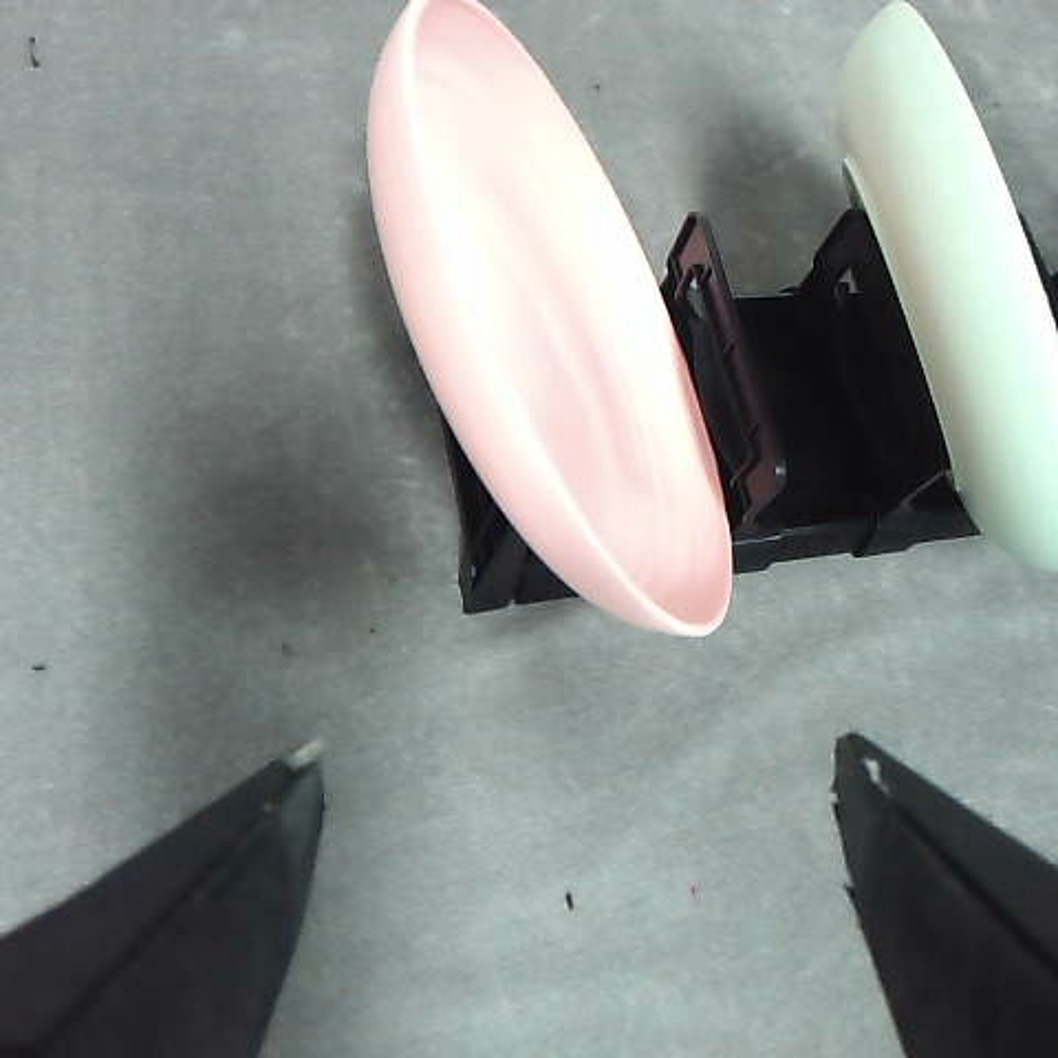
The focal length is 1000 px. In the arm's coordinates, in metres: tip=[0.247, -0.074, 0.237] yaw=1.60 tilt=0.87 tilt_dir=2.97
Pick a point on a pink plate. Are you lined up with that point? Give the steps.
Pink plate: at (532, 307)
Going straight down, the gripper lands at: (424, 949)
Offset right in the picture ~ 0.017 m
Offset up in the picture ~ 0.192 m
Picture right, in the arm's axes = (cos(yaw), sin(yaw)) = (cos(1.60), sin(1.60)) = (-0.029, 1.000)
Picture up, in the arm's axes = (-sin(yaw), cos(yaw)) = (-1.000, -0.029)
Move = offset right * picture right + offset up * picture up = 0.017 * (-0.029, 1.000) + 0.192 * (-1.000, -0.029) = (-0.192, 0.011) m
New position = tip + move = (0.247, -0.074) + (-0.192, 0.011) = (0.055, -0.063) m
Length of the move = sqrt((-0.192)**2 + 0.011**2) = 0.192 m
Lined up (within 0.02 m)? 0.192 >= 0.02, so no
